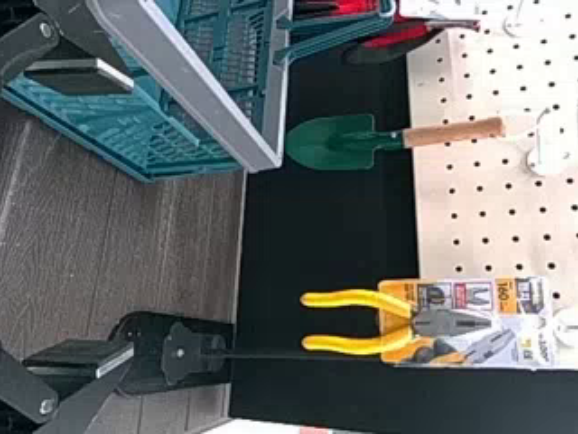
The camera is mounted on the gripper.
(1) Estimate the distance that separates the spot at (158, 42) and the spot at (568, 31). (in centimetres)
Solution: approximately 46.5 centimetres
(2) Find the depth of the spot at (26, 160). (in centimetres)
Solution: approximately 31.3 centimetres
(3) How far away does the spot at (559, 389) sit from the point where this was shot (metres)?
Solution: approximately 0.383 metres
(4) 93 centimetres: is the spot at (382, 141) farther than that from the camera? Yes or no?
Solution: no
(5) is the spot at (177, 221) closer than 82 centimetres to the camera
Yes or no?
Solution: yes
